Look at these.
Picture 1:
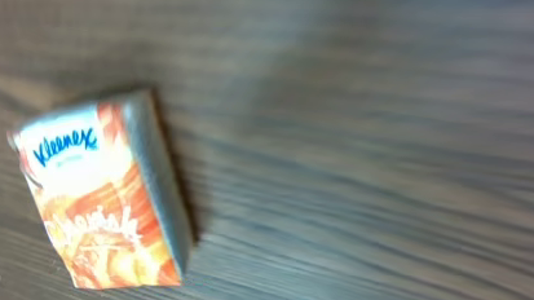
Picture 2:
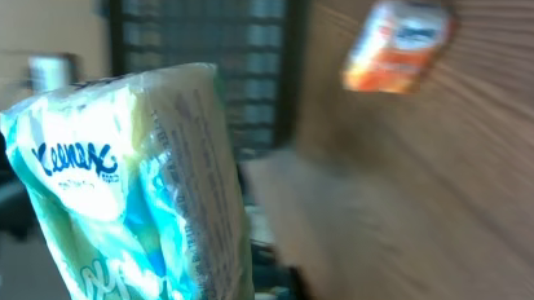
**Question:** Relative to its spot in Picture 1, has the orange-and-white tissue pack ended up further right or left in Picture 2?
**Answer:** right

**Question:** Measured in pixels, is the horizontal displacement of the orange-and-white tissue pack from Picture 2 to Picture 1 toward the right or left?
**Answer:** left

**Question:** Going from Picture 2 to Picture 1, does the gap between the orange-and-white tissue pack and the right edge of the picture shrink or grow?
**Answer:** grow

